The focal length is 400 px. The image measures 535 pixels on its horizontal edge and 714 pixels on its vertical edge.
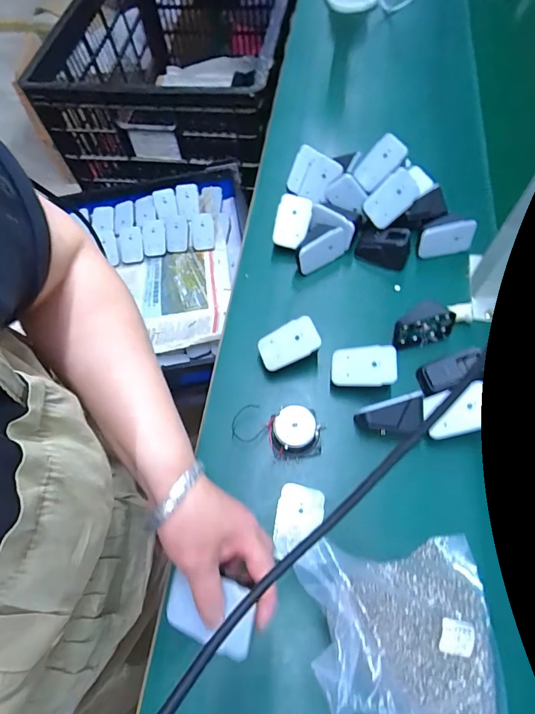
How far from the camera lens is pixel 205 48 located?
122.4cm

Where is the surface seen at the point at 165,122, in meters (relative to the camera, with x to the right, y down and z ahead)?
(-0.195, -0.448, 0.761)

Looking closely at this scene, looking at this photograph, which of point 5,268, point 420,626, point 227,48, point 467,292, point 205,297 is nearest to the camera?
point 5,268

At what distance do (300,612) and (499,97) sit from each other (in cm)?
117.4

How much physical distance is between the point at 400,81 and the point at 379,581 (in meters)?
0.964

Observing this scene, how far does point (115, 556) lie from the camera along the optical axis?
1.008 feet

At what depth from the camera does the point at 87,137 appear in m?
0.845

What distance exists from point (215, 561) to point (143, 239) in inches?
25.88

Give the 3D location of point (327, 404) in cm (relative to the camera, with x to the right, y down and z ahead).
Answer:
(6.8, 5.4, 45.3)

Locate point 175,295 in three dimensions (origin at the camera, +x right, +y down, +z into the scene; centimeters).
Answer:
(-16.7, -11.2, 72.2)

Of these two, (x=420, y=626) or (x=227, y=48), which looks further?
(x=227, y=48)

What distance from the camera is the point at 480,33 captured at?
85.3cm

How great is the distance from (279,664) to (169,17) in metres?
1.543

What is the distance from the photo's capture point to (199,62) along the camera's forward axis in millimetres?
1206

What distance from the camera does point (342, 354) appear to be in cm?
45.0

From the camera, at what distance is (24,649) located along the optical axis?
7.65 inches

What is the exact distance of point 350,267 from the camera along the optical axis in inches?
21.12

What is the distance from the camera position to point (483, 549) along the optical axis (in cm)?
43.9

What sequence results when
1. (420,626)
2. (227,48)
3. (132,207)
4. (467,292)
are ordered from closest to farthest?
(420,626) → (467,292) → (132,207) → (227,48)

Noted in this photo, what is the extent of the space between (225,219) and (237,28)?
29.66 inches

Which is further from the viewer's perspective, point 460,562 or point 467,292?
point 467,292

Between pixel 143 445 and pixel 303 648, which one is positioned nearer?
pixel 143 445

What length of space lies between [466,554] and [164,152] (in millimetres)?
857
